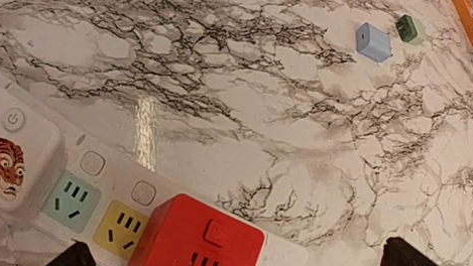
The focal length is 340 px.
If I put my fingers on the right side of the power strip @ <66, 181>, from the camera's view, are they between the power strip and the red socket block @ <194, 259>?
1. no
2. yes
2
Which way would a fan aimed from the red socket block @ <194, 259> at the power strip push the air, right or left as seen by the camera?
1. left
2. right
1
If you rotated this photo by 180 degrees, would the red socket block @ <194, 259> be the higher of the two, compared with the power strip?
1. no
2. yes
2
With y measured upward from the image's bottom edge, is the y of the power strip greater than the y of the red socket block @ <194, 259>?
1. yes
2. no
1
